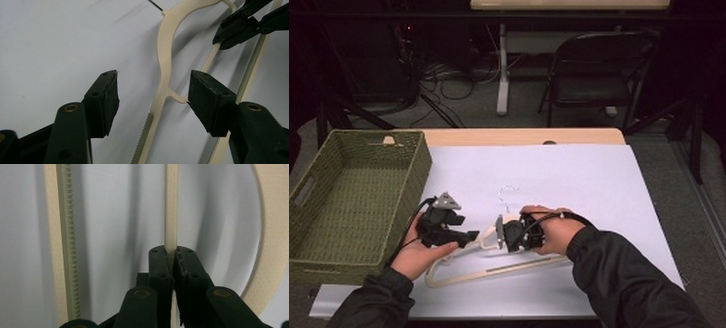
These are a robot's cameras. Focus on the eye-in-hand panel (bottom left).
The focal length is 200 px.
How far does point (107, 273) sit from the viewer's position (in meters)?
0.125

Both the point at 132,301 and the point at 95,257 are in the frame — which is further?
the point at 95,257

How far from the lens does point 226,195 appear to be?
0.134 metres

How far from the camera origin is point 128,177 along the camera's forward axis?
0.118m

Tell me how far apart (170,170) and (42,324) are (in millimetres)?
114

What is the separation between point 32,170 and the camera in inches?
4.18

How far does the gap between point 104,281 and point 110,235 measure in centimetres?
2.9

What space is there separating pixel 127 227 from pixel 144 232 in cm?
1.1

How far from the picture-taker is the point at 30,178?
0.350ft

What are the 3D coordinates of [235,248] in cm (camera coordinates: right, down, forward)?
(6.7, 0.2, 14.3)

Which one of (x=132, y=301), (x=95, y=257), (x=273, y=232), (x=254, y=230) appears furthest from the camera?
(x=254, y=230)

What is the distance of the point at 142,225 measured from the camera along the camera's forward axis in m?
0.124

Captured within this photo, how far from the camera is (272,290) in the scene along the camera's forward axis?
0.091 meters

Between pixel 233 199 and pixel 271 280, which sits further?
pixel 233 199

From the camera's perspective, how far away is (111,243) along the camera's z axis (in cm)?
12.2

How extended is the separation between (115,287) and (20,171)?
82 mm

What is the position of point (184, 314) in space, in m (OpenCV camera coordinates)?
(0.016, 0.027, 0.076)

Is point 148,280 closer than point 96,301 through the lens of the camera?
Yes

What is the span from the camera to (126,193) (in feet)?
0.390

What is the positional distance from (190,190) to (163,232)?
0.032m

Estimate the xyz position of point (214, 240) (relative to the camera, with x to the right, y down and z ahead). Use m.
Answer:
(0.050, -0.004, 0.138)

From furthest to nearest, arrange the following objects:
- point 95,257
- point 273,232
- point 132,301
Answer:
1. point 95,257
2. point 273,232
3. point 132,301

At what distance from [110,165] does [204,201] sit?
2.50 inches
